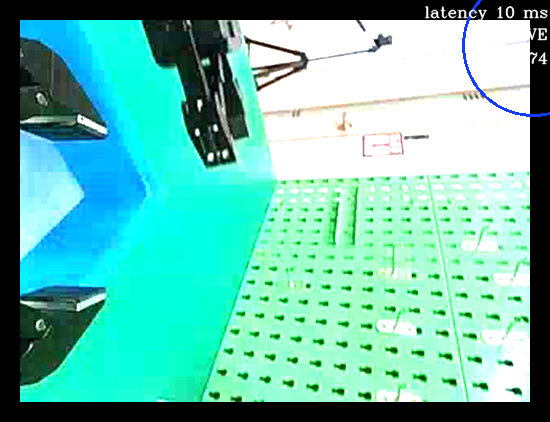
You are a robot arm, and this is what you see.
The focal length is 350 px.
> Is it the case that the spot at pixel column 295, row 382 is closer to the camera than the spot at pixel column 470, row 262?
Yes
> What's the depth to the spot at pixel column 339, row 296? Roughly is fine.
84 cm
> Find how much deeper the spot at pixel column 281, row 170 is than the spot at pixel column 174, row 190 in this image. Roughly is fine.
92 cm
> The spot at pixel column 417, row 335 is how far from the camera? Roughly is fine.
73 cm
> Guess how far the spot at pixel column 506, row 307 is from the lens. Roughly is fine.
75 cm
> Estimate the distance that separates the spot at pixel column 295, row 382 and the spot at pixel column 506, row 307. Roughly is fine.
47 cm
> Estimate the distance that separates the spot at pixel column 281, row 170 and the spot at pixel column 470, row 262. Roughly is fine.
89 cm
